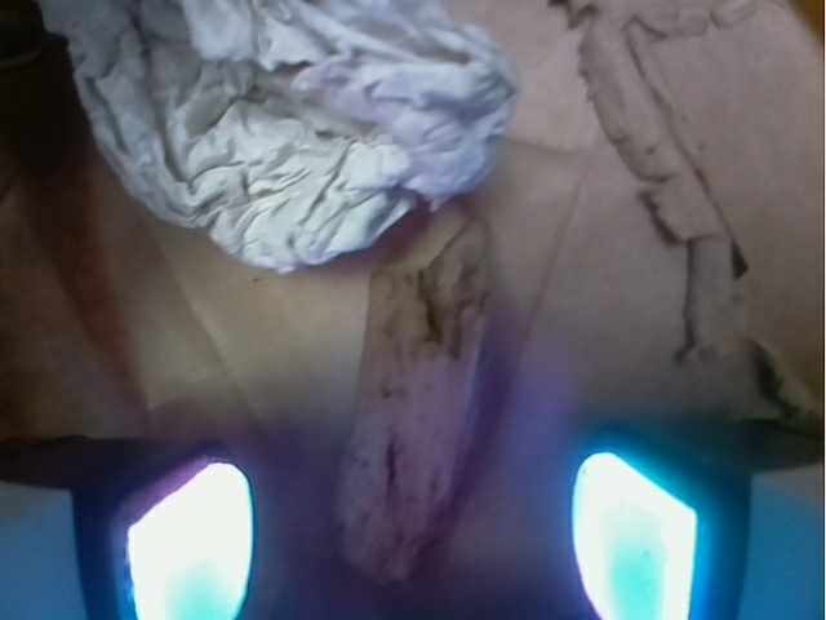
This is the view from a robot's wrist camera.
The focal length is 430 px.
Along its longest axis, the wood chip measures 6.4 cm.
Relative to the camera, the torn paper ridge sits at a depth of 6.9 cm.
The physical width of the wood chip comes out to 2.1 cm.
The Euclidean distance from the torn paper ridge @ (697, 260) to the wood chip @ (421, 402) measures 5.2 cm.
